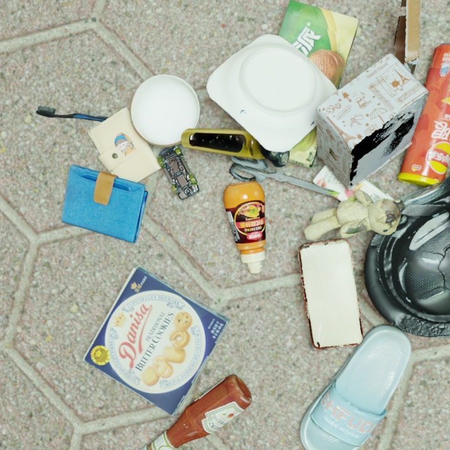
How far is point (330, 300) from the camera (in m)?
0.87
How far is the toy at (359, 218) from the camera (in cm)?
85.8
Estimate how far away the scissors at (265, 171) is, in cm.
90.5
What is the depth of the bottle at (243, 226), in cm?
92.6
